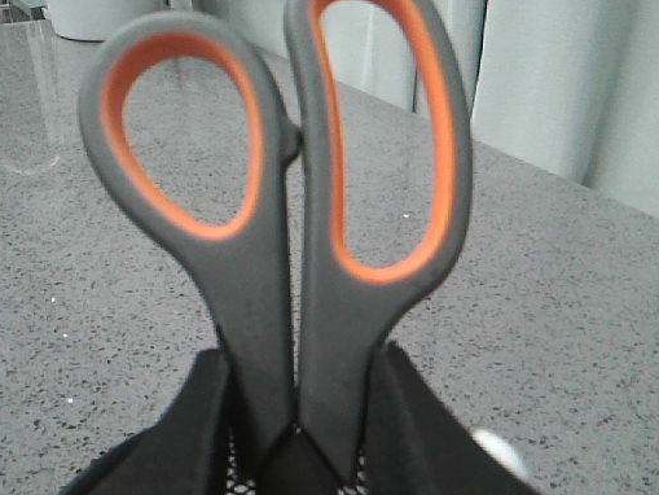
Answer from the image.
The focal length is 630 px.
Please tell me the depth of the spot at 13,160 as seen from the camera. Tell me briefly. -> Maybe 48.4 centimeters.
Depth estimate for the spot at 42,275, please. Tell me briefly. -> I'd say 34.9 centimeters.
i need the depth for the spot at 301,103
Tell me briefly. -> It's roughly 12.6 centimeters from the lens.
Can you tell how far the spot at 348,493 is from the camera? Tell me briefly. -> I'd estimate 12.8 centimeters.
Estimate the camera's range to the spot at 149,198. Tell me briefly. -> Maybe 12.0 centimeters.
